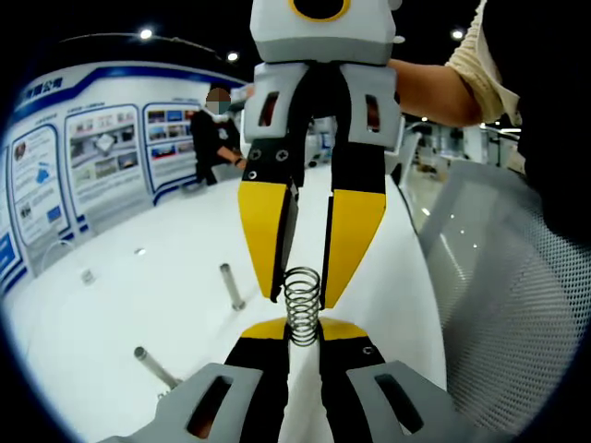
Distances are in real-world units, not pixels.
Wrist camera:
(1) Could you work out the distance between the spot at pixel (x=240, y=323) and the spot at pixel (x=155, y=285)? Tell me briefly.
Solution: Somewhere around 0.181 metres.
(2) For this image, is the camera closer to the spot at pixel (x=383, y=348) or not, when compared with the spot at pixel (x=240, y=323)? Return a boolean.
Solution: True
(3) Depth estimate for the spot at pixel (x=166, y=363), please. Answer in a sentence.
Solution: That's 0.124 metres.
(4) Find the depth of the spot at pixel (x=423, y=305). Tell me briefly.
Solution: Close to 0.172 metres.
